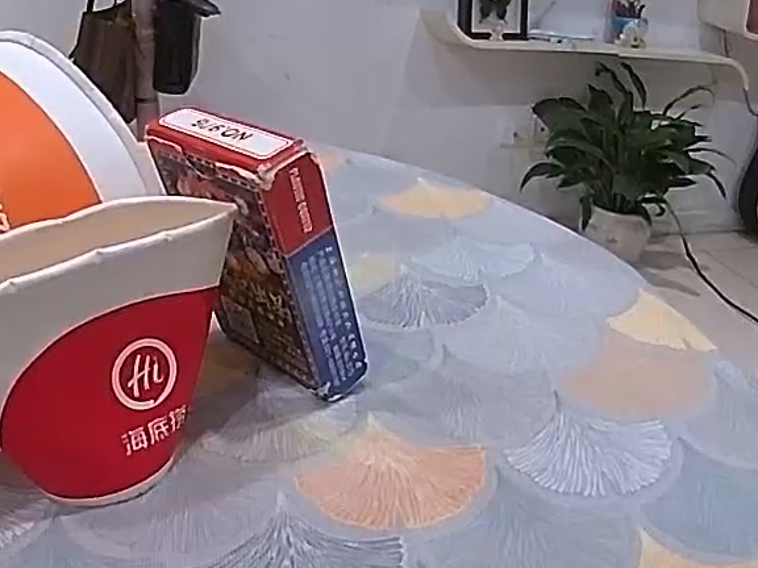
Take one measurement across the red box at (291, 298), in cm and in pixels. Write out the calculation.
Real span ≈ 8.5 cm
Edges: (217, 115), (332, 400)
Apparent span = √((332 − 217)² + (400 − 115)²) = 307 px
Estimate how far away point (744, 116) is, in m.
2.149
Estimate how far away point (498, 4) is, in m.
1.787
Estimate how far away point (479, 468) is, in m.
0.235
